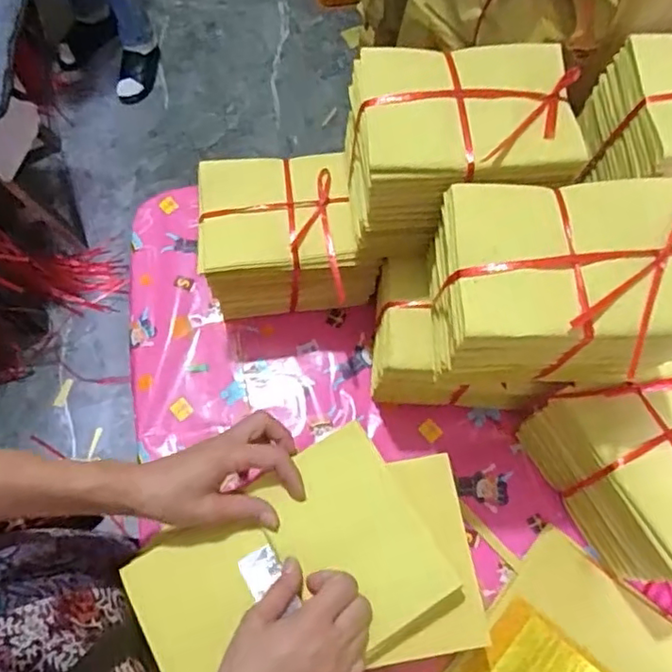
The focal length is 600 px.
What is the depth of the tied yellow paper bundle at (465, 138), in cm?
50.1
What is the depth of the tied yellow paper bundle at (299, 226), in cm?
62.2
